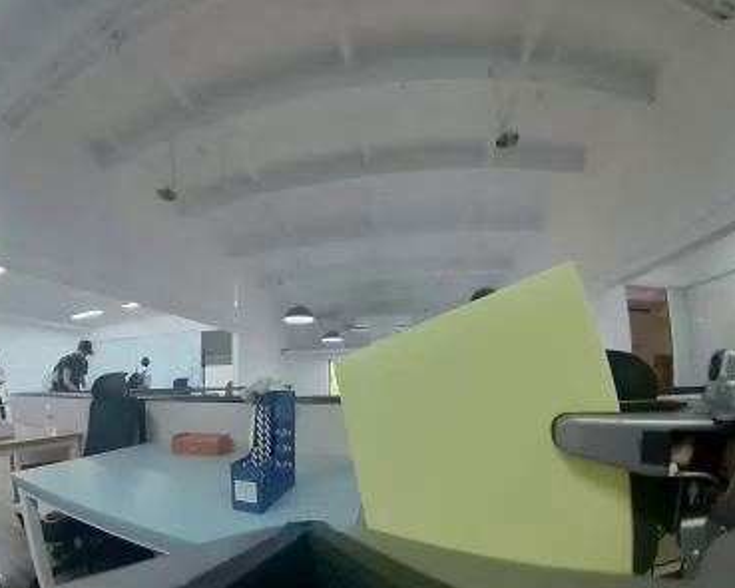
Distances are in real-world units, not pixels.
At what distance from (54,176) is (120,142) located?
791 mm

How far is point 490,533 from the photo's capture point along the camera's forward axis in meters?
0.170

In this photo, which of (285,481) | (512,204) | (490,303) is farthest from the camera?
(512,204)

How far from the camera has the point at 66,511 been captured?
1.383 feet

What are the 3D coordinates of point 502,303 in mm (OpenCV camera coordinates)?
(97, 5, 218)

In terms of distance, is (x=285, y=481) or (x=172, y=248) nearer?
(x=285, y=481)

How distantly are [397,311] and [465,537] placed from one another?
7.040m

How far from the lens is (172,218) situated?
3.984 metres

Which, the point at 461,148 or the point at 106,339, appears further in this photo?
the point at 106,339

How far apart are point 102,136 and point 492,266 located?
6.583m

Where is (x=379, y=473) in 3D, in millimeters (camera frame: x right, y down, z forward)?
(15, 142, 216)

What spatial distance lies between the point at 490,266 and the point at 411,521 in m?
6.689

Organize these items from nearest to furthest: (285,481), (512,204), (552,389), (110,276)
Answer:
1. (552,389)
2. (285,481)
3. (110,276)
4. (512,204)

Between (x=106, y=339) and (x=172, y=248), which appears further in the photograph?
(x=106, y=339)

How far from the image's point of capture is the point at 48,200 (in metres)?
2.108

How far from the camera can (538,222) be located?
500.8cm

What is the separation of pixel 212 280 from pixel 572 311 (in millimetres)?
5710

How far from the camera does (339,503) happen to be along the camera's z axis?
675 mm

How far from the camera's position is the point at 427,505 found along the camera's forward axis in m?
0.193

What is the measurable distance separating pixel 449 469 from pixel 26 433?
7.766 ft

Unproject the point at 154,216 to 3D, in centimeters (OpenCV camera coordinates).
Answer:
(-289.8, -125.1, 364.2)

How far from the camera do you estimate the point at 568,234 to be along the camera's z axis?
4333 mm

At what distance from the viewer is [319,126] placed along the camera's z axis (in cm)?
318.7
